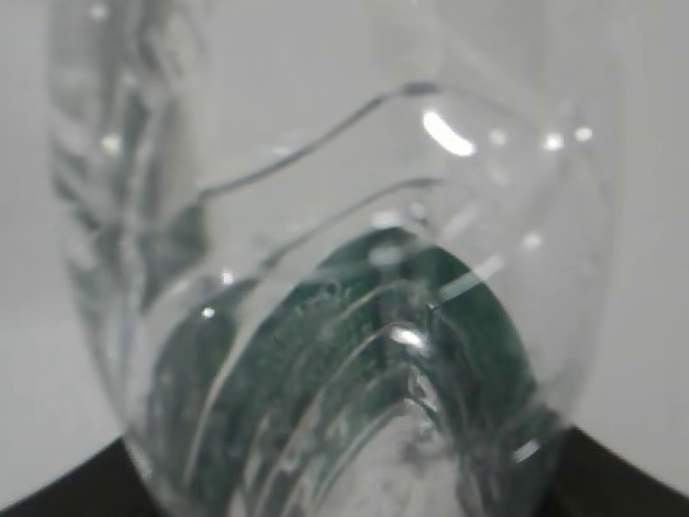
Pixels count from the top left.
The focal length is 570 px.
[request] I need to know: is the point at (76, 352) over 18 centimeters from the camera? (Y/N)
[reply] Y.
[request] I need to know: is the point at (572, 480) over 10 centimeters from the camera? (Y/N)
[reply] N.
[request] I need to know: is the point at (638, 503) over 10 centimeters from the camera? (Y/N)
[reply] N.
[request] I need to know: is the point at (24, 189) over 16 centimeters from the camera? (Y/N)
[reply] Y.
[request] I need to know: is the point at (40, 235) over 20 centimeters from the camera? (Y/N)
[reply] Y.
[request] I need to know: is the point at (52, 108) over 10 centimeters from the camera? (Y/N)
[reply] Y.
